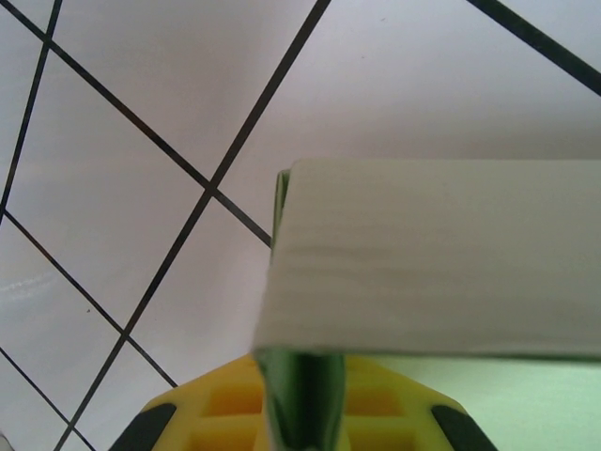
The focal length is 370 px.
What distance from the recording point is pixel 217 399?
6.7 centimetres

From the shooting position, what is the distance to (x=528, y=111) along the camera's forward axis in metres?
0.101

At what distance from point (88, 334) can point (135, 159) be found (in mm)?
109

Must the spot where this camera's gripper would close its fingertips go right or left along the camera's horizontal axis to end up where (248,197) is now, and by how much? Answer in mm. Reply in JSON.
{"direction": "left", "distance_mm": 21}

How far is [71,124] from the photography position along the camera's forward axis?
167 mm

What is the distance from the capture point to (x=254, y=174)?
139mm

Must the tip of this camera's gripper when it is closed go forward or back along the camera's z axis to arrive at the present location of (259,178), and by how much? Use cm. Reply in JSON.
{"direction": "forward", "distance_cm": 4.4}

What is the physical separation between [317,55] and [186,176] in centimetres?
7.0

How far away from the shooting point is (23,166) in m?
0.187

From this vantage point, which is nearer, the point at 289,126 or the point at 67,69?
the point at 289,126

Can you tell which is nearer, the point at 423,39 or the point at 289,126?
the point at 423,39

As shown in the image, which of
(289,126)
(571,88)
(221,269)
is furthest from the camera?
(221,269)

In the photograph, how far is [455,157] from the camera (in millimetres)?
111

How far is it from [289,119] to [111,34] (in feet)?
0.275

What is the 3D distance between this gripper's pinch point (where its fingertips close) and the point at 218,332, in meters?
0.082

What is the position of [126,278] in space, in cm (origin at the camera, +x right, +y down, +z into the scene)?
(-8.4, 2.5, 18.0)

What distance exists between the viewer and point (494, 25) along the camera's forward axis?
0.099 metres

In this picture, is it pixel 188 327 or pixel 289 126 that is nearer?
pixel 289 126

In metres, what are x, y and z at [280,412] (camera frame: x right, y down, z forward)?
(-0.003, 0.030, 0.060)

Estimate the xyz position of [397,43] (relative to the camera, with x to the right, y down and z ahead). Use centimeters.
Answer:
(2.9, -5.4, 10.9)

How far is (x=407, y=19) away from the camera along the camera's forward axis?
0.106 meters

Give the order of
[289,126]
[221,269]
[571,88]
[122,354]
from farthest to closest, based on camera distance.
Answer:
1. [122,354]
2. [221,269]
3. [289,126]
4. [571,88]

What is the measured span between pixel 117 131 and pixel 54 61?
0.143 feet

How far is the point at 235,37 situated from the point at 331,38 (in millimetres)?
35

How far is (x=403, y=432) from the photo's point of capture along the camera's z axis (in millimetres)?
57

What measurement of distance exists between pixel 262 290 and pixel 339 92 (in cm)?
8.1

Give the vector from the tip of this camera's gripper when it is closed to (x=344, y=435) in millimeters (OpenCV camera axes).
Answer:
(5, -3, -39)
